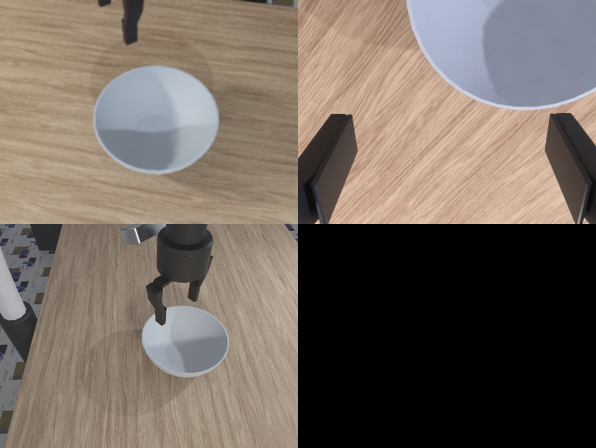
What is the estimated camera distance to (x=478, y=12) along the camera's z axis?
12.00 inches

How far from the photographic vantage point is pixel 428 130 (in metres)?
0.379

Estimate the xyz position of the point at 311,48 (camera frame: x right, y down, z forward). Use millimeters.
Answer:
(-135, -63, 329)

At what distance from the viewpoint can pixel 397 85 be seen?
350mm

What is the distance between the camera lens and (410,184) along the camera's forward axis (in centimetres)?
41.9

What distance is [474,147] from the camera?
0.391 metres

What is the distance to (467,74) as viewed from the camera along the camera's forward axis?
0.291 meters

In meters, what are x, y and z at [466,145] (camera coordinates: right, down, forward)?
(0.023, 0.038, 0.390)

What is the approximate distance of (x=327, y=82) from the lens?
0.348 meters

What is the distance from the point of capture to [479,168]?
16.05 inches

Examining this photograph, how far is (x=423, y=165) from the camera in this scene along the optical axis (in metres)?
0.404
